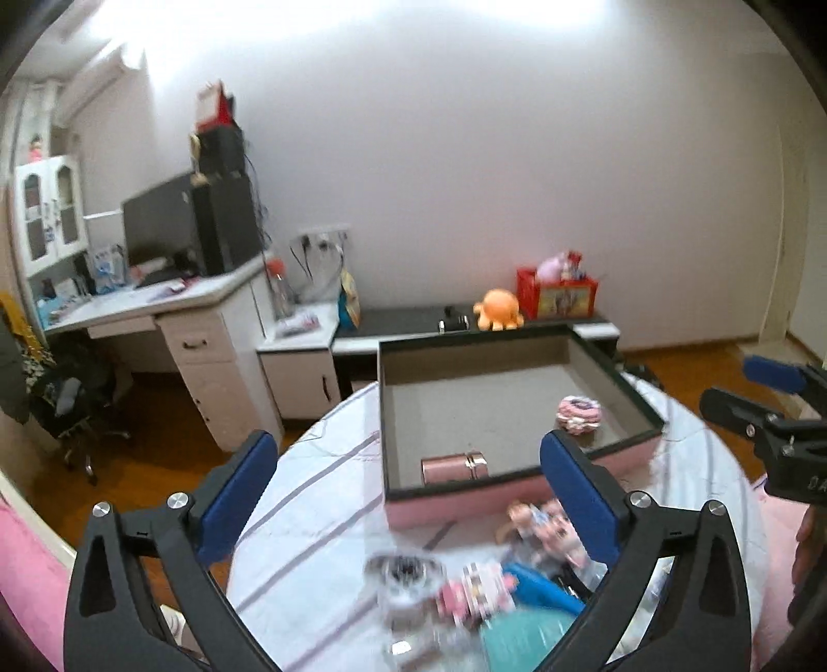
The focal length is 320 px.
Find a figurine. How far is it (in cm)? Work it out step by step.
Pixel: (498, 311)
Endpoints: (478, 317), (518, 304)
Size in the image = √((518 − 478)² + (317 − 304)²) = 42 px
True size ≈ 16.2 cm
Depth = focal length × true size ÷ size in the image = 320 × 16.2 ÷ 42 = 123.4 cm
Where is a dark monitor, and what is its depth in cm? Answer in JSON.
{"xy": [159, 227], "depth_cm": 107.7}
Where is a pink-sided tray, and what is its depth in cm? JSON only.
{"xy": [486, 393], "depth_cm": 39.8}
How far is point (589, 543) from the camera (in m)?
0.063
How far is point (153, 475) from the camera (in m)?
1.026
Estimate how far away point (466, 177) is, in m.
1.192
